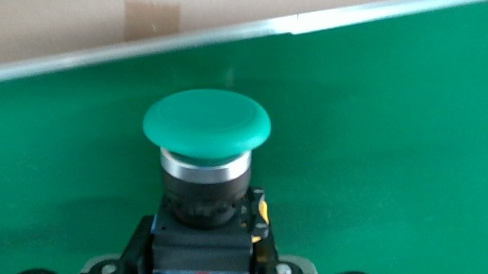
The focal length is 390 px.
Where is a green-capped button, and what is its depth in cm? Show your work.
Position in the image: (196, 123)
Edges: (143, 124), (270, 124)
Span in pixels = 270 − 143 = 127 px
Actual span ≈ 4.2 cm
Distance from the camera = focal length × actual span ÷ span in pixels = 390 × 4.2 ÷ 127 = 12.9 cm
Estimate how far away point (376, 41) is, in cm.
14.7
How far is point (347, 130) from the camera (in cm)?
15.8
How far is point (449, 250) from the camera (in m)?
0.179
